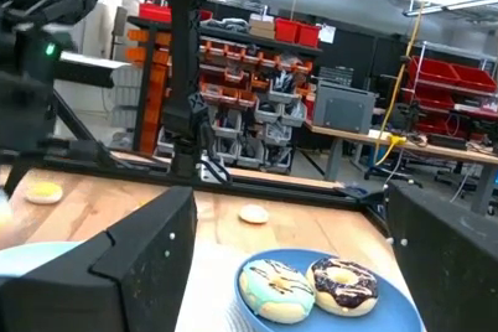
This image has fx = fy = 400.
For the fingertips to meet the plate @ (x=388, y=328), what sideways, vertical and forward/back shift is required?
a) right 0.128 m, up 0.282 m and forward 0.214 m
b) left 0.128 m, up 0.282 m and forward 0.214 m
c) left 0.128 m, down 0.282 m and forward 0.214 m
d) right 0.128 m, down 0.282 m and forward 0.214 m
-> d)
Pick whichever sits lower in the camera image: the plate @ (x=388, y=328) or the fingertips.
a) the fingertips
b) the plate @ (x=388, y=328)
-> b)
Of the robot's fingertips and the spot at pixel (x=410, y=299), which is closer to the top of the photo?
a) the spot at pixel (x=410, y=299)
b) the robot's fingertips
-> b)
